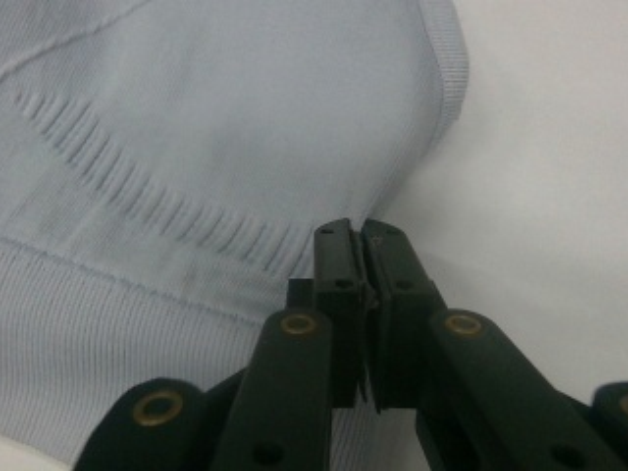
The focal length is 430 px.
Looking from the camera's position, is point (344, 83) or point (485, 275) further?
point (344, 83)

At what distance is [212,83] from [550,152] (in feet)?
0.431

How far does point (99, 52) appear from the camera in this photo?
180 mm

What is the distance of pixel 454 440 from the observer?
0.216ft

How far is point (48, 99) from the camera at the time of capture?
17.5 cm

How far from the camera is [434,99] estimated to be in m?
0.152

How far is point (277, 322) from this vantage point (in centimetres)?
7.3

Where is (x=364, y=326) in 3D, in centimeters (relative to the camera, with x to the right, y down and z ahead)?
(1.0, 1.8, 8.2)

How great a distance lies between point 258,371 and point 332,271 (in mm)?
29

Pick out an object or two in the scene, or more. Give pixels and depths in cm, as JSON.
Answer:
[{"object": "garment", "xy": [142, 148], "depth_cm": 16.7}]

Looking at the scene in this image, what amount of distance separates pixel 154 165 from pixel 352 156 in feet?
0.252

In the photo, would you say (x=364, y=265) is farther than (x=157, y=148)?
No

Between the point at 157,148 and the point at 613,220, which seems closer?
the point at 613,220

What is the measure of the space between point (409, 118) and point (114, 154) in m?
0.114

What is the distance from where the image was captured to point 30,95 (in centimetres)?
17.6

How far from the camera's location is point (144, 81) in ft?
0.576

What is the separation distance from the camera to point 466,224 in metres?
0.143

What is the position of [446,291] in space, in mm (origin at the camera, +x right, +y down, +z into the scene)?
(42, 18, 134)
